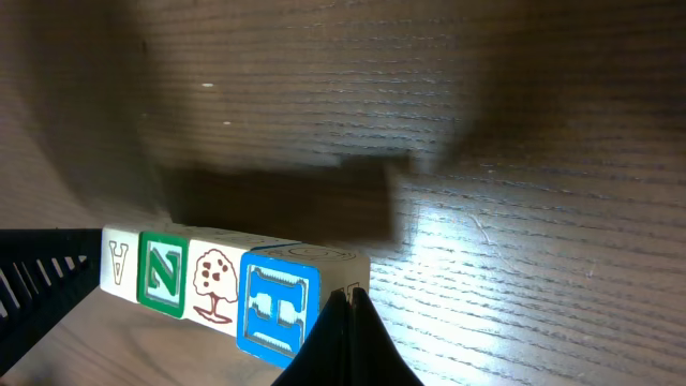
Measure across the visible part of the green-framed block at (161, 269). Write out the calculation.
Actual size ≈ 3.0 cm
Opposite edges: (159, 311), (164, 234)
Size in the image = √((164 − 159)² + (311 − 234)²) = 77 px
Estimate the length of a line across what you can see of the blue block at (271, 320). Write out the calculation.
Actual size ≈ 3.1 cm
Opposite edges: (263, 359), (285, 262)
Size in the image = √((285 − 263)² + (359 − 262)²) = 99 px
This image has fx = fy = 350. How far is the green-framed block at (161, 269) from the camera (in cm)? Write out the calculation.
Distance from the camera = focal length × actual size / size in the image = 350 × 3.0 / 77 = 13.6 cm
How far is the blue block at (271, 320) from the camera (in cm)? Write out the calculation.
Distance from the camera = focal length × actual size / size in the image = 350 × 3.1 / 99 = 11.0 cm
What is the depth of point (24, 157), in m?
0.22
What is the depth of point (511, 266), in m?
0.12
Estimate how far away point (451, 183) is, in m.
0.12
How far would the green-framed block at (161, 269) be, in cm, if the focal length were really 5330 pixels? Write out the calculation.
Distance from the camera = focal length × actual size / size in the image = 5330 × 3.0 / 77 = 207.7 cm
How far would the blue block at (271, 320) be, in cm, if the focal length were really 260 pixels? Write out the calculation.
Distance from the camera = focal length × actual size / size in the image = 260 × 3.1 / 99 = 8.1 cm
